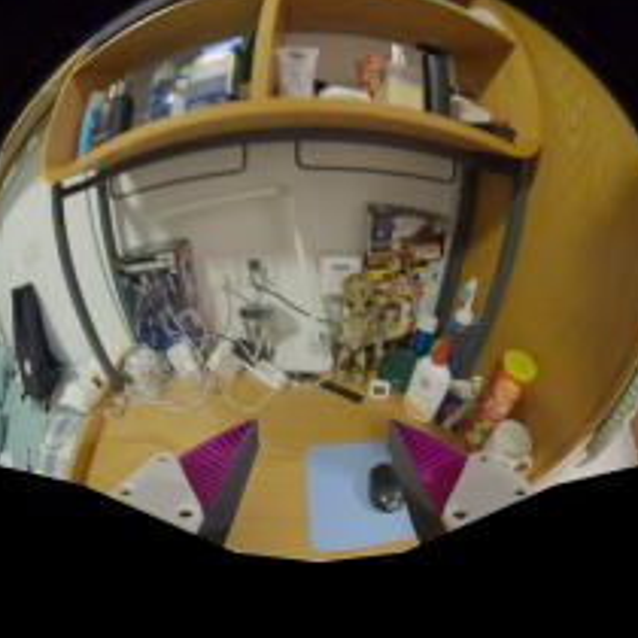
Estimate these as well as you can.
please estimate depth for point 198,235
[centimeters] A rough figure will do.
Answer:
Approximately 57 cm.
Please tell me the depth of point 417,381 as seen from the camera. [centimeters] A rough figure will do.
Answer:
Approximately 48 cm.
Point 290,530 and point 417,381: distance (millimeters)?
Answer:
Approximately 360 mm.
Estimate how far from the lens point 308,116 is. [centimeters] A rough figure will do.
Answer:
Approximately 26 cm.
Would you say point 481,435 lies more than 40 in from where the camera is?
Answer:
No.
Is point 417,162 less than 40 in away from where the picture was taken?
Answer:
Yes.
